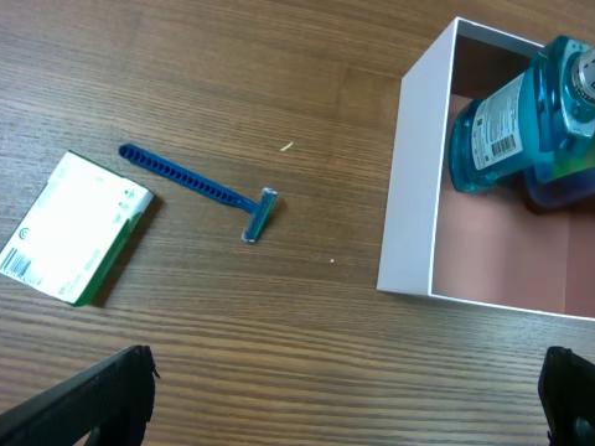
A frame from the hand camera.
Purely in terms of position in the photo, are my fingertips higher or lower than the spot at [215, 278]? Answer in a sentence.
In the photo, the fingertips appear lower than the spot at [215, 278].
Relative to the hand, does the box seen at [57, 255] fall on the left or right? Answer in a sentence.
Measured against the claw, the box seen at [57, 255] lies left.
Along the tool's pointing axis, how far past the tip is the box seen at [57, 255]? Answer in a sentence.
Moving straight along its axis, the tool tip reaches the level of the box seen at [57, 255] after 145 millimeters.
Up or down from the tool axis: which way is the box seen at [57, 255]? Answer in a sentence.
In gripper coordinates, pointing straight at the box seen at [57, 255] requires the gripper to move down.
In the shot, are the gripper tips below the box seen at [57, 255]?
Yes.
